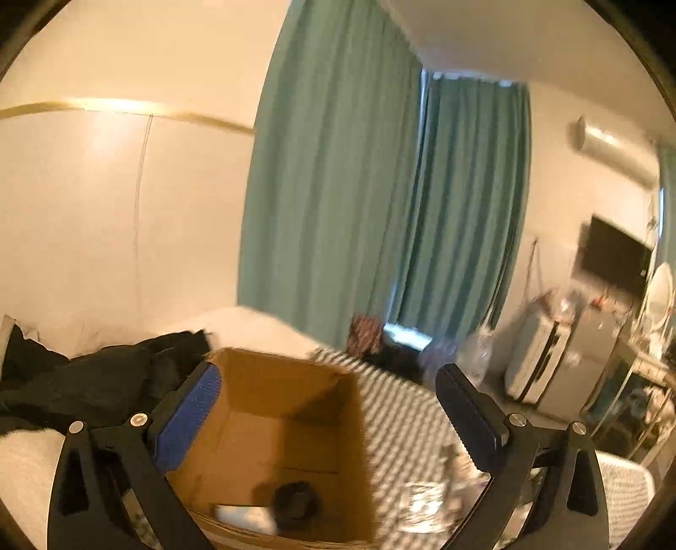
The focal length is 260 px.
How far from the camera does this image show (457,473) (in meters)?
0.32

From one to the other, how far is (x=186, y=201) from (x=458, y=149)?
199.7 cm

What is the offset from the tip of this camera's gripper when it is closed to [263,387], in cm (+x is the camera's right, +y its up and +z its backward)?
(-10.2, -12.3, -25.8)

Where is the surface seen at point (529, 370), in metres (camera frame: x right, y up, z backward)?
(1.275, -0.515, -1.221)

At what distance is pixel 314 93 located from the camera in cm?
79.4

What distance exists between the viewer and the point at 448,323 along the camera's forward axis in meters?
1.96

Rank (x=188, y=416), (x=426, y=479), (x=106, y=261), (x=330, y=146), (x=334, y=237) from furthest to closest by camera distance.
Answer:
1. (x=334, y=237)
2. (x=330, y=146)
3. (x=106, y=261)
4. (x=426, y=479)
5. (x=188, y=416)

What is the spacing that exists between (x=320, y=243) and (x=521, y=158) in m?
1.72

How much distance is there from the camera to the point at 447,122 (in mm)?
1660

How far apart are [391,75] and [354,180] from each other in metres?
0.84

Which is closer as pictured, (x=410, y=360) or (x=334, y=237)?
(x=334, y=237)

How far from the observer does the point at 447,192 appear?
180.2 cm

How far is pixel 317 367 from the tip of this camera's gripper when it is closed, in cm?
25.5

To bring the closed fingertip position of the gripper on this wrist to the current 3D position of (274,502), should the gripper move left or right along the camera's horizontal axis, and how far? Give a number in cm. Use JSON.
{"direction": "left", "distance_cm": 6.3}

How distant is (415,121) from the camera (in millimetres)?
1615

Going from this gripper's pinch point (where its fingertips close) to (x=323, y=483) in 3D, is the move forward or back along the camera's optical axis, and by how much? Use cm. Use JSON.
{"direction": "forward", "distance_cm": 16.4}

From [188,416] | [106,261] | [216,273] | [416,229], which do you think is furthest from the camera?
[416,229]

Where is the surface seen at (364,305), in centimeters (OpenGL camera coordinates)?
(26.3, -11.3, -184.2)

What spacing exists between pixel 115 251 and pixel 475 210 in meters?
2.11

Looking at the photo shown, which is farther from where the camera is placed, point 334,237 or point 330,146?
point 334,237

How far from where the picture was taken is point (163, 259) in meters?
0.54

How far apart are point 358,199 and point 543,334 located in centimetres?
136.6

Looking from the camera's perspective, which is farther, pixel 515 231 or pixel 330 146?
pixel 515 231

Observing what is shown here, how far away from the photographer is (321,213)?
1062 mm

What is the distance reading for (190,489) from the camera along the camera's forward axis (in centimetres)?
22.6

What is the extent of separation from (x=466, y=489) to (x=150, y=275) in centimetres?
78.3

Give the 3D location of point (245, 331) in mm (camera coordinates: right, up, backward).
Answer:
(-213, -109, -642)
